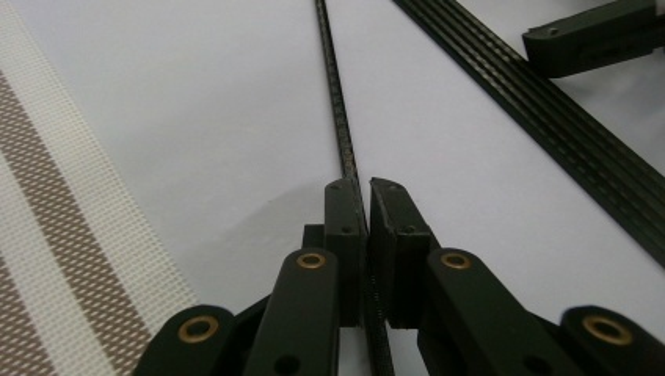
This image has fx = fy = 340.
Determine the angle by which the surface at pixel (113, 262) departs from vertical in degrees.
89
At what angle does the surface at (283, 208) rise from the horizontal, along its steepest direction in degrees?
0
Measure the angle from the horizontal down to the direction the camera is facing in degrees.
66
